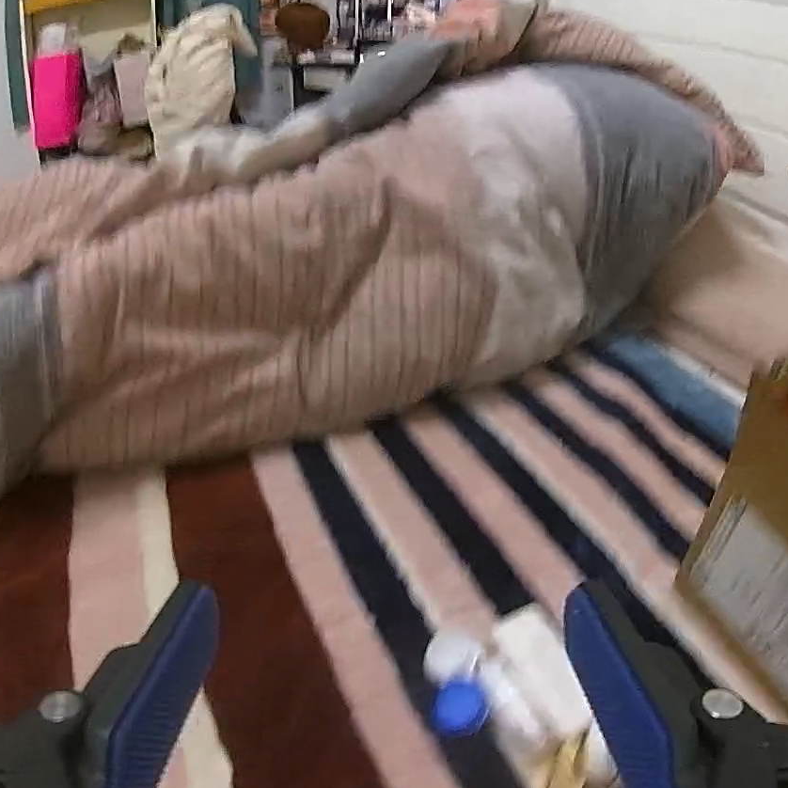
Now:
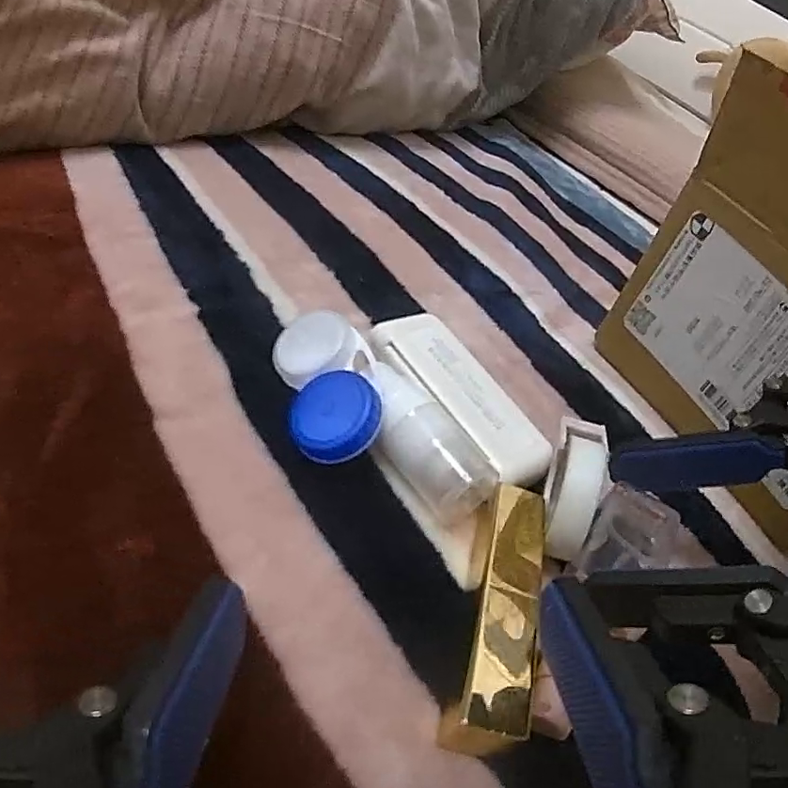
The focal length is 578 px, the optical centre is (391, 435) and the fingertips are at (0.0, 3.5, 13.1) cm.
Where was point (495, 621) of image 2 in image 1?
out of view
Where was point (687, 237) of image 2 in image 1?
[729, 512]
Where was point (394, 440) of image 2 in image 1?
[500, 716]
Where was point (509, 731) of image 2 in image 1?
out of view
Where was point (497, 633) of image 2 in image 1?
out of view
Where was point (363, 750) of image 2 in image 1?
out of view
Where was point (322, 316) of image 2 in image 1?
[455, 629]
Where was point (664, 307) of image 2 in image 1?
[716, 567]
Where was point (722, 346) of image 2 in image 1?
[757, 600]
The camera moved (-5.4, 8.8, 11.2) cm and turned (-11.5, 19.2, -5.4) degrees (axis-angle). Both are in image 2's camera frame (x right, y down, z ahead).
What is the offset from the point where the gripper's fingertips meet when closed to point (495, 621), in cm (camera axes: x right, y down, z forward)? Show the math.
In image 1: out of view, so can't triangulate
Depth: about 14.7 cm
Right of the camera: about 2.8 cm
Down from the camera: about 5.0 cm
From the fingertips = (right, down, depth) - fingertips = (2.8, 5.0, 14.7) - (0.0, 3.5, 13.1) = (2.8, 1.5, 1.6) cm
Between the fingers? no
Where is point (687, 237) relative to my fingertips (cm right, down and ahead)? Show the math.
In image 1: (729, 512)
Lens distortion: large, but it has little effect on this depth
With the camera's turn undone = (729, 512) rotated by (11.5, -19.2, 5.4) degrees = (500, 411)
Parallax in x = 500 - 687 = -187 px
Pixels from centre = 500 - 391 = 109 px
Depth = (focal length * move right - pixels from centre * move ahead) / parallax = (578 * (-5.4) - 109 * 11.2) / (-187) = (-3121.2 - 1220.8) / (-187) = -4342 / (-187) = 23.2 cm
Right of the camera: about 13.8 cm
Down from the camera: about -9.2 cm
From the fingertips = (right, down, depth) - fingertips = (13.8, -9.2, 23.2) - (0.0, 3.5, 13.1) = (13.8, -12.7, 10.1) cm
Between the fingers? no
